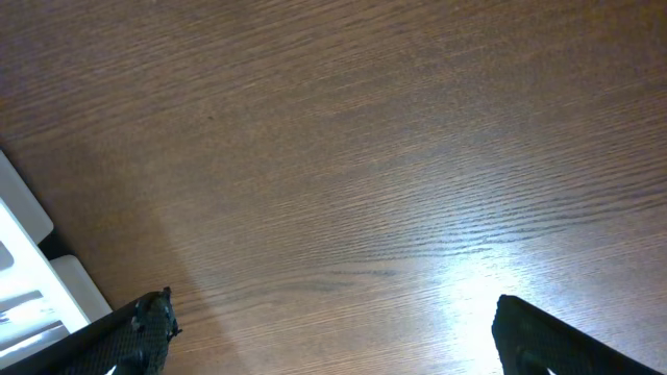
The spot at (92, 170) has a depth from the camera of 25.1 cm.
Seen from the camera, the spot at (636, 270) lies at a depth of 26.5 cm.
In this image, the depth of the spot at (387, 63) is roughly 22.4 cm.
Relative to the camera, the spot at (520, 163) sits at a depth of 24.2 cm.
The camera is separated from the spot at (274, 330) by 29.1 cm.
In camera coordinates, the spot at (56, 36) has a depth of 22.4 cm.
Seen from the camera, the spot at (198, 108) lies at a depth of 23.6 cm.
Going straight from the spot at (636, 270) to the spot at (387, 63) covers 25.6 cm.
